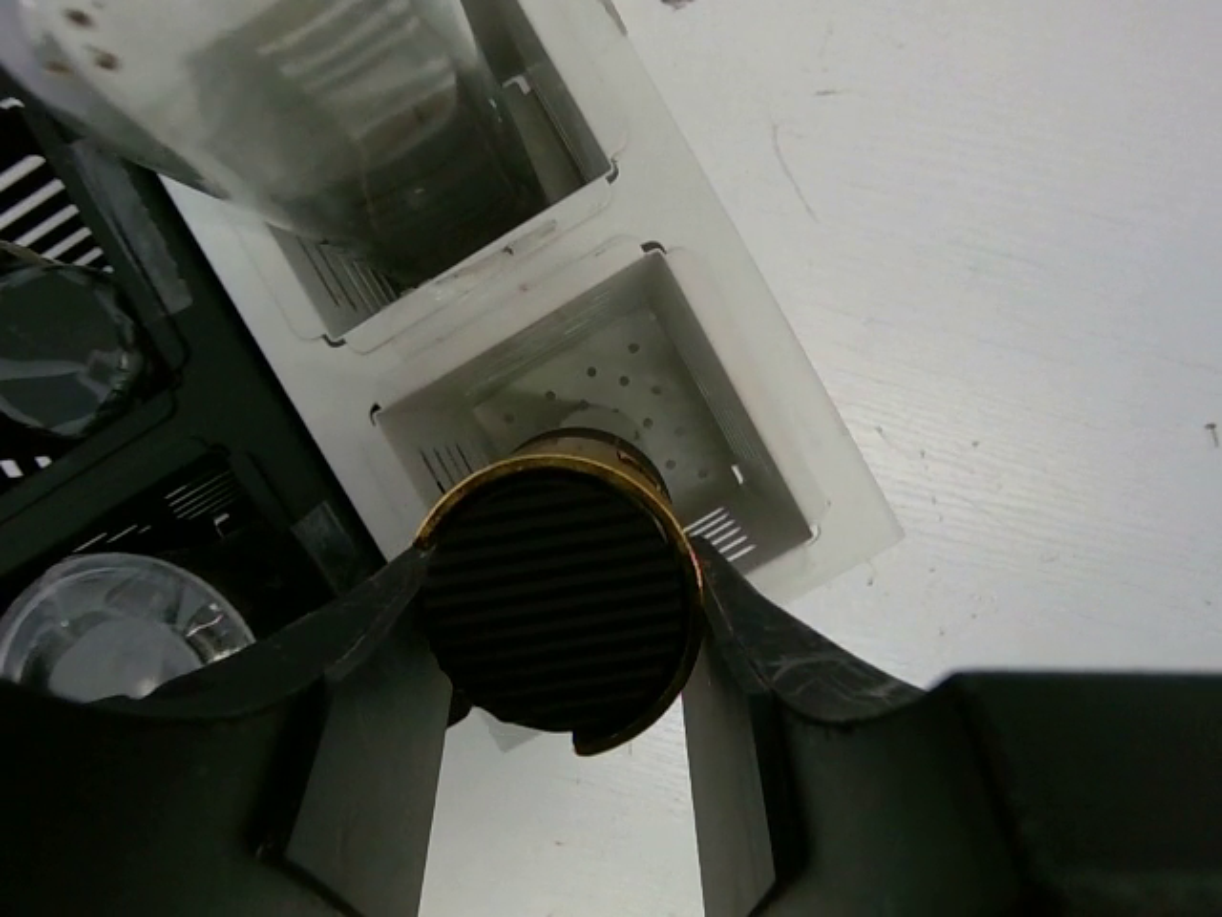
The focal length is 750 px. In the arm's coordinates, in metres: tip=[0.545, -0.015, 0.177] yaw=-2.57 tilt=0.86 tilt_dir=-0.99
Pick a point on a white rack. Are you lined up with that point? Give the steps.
White rack: at (812, 516)
Going straight down, the gripper lands at: (569, 549)
Offset right in the picture ~ 0.053 m
Offset up in the picture ~ 0.004 m
Picture right, in the arm's axes = (cos(yaw), sin(yaw)) = (cos(-2.57), sin(-2.57)) = (-0.841, -0.541)
Picture up, in the arm's axes = (-sin(yaw), cos(yaw)) = (0.541, -0.841)
Move = offset right * picture right + offset up * picture up = 0.053 * (-0.841, -0.541) + 0.004 * (0.541, -0.841) = (-0.042, -0.032) m
Target = tip + move = (0.545, -0.015) + (-0.042, -0.032) = (0.503, -0.047) m
Length of the move = sqrt((-0.042)**2 + (-0.032)**2) = 0.053 m
Lined up (within 0.02 m)? 0.053 >= 0.02, so no
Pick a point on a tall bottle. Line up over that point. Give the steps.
Tall bottle: at (554, 602)
Going straight down, the gripper lands at: (569, 549)
Offset right in the picture ~ 0.000 m
Offset up in the picture ~ -0.004 m
Picture right, in the arm's axes = (cos(yaw), sin(yaw)) = (cos(-2.57), sin(-2.57)) = (-0.841, -0.541)
Picture up, in the arm's axes = (-sin(yaw), cos(yaw)) = (0.541, -0.841)
Move = offset right * picture right + offset up * picture up = 0.000 * (-0.841, -0.541) + (-0.004) * (0.541, -0.841) = (-0.002, 0.003) m
Target = tip + move = (0.545, -0.015) + (-0.002, 0.003) = (0.543, -0.012) m
Length of the move = sqrt((-0.002)**2 + 0.003**2) = 0.004 m
Lined up before moving (within 0.02 m)? 0.004 < 0.02, so yes
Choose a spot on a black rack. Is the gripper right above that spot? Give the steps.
Black rack: at (228, 480)
Going straight down, the gripper lands at: (569, 549)
Offset right in the picture ~ -0.084 m
Offset up in the picture ~ 0.012 m
Picture right, in the arm's axes = (cos(yaw), sin(yaw)) = (cos(-2.57), sin(-2.57)) = (-0.841, -0.541)
Picture up, in the arm's axes = (-sin(yaw), cos(yaw)) = (0.541, -0.841)
Move = offset right * picture right + offset up * picture up = -0.084 * (-0.841, -0.541) + 0.012 * (0.541, -0.841) = (0.077, 0.035) m
Target = tip + move = (0.545, -0.015) + (0.077, 0.035) = (0.622, 0.020) m
Length of the move = sqrt(0.077**2 + 0.035**2) = 0.085 m
Lined up (within 0.02 m)? 0.085 >= 0.02, so no
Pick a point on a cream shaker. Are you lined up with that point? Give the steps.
Cream shaker: at (287, 96)
Going straight down, the gripper lands at: (569, 549)
Offset right in the picture ~ -0.038 m
Offset up in the picture ~ 0.071 m
Picture right, in the arm's axes = (cos(yaw), sin(yaw)) = (cos(-2.57), sin(-2.57)) = (-0.841, -0.541)
Picture up, in the arm's axes = (-sin(yaw), cos(yaw)) = (0.541, -0.841)
Move = offset right * picture right + offset up * picture up = -0.038 * (-0.841, -0.541) + 0.071 * (0.541, -0.841) = (0.070, -0.039) m
Target = tip + move = (0.545, -0.015) + (0.070, -0.039) = (0.615, -0.054) m
Length of the move = sqrt(0.070**2 + (-0.039)**2) = 0.080 m
Lined up (within 0.02 m)? 0.080 >= 0.02, so no
